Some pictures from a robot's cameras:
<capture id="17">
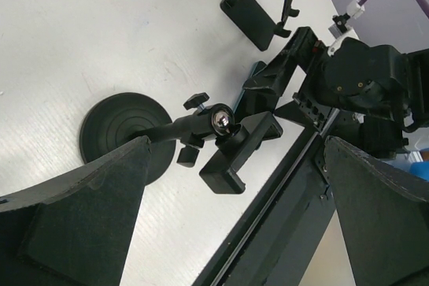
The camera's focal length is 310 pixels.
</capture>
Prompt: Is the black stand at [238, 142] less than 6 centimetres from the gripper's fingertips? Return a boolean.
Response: False

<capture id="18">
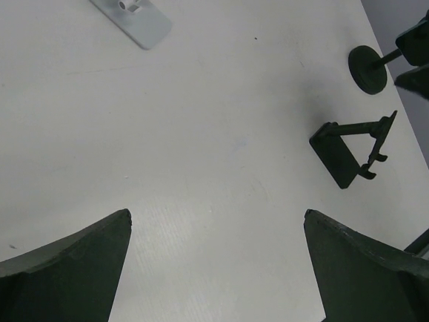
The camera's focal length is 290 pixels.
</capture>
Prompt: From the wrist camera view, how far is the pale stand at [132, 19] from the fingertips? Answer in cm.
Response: 36.1

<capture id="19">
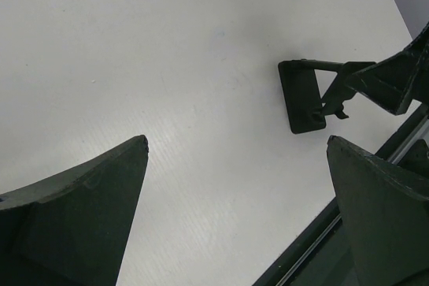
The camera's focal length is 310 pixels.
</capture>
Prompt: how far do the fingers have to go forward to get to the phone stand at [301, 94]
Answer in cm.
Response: 23.4

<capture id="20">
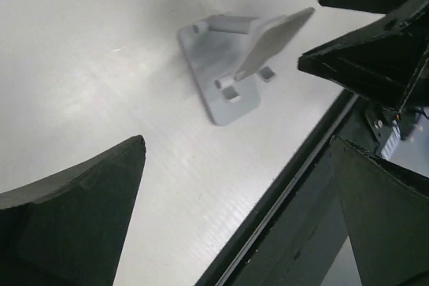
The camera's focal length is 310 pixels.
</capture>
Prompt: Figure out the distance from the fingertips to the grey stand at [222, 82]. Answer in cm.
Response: 17.7

